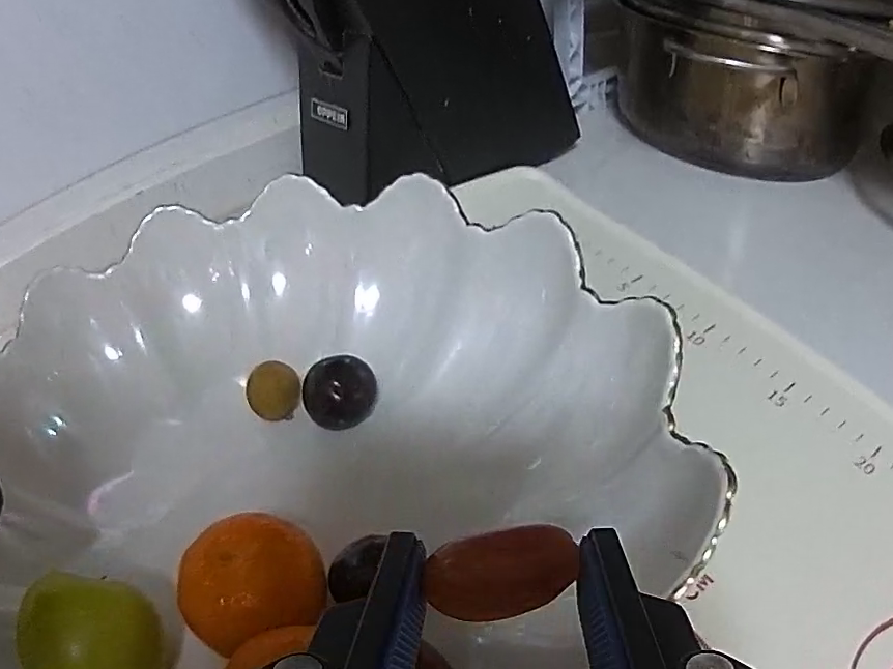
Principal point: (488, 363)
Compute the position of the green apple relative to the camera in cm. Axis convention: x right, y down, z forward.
-11.4, 7.0, 13.8

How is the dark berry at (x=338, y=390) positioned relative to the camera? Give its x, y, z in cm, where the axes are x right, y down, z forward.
-6.0, 0.4, 23.3

